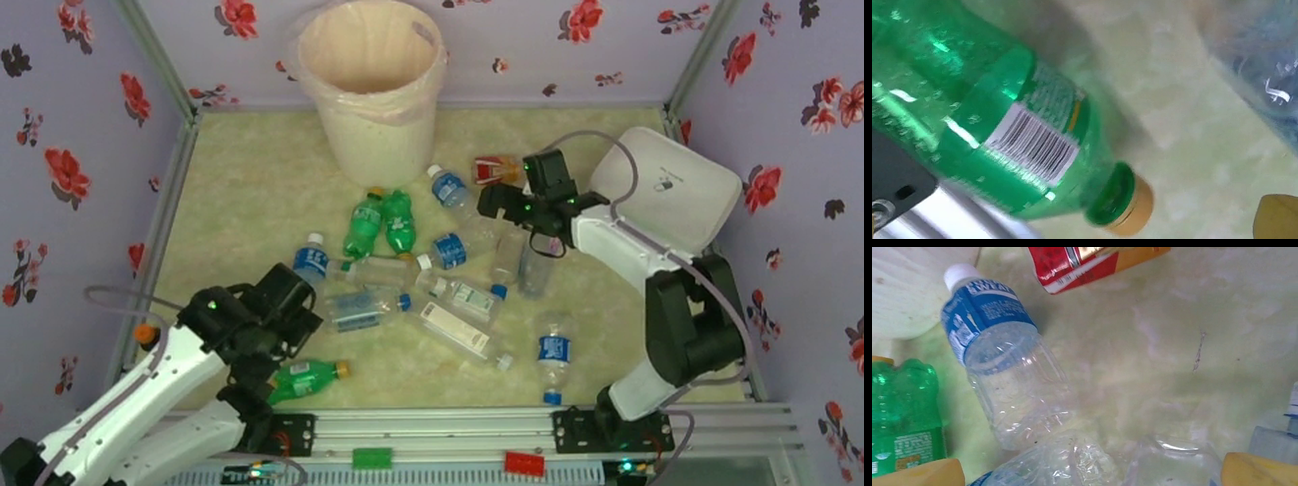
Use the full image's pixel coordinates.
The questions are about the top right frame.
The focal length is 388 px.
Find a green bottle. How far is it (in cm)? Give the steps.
Position in the image: (949, 114)
Opposite edges: (919, 159), (1011, 36)
Apparent size = √((1011 - 919)² + (159 - 36)²) = 154 px
Physical size ≈ 5.5 cm
Distance from the camera = focal length · physical size / apparent size = 388 · 5.5 / 154 = 13.9 cm
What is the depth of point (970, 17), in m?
0.143
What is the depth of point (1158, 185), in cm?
22.5
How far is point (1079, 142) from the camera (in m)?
0.141
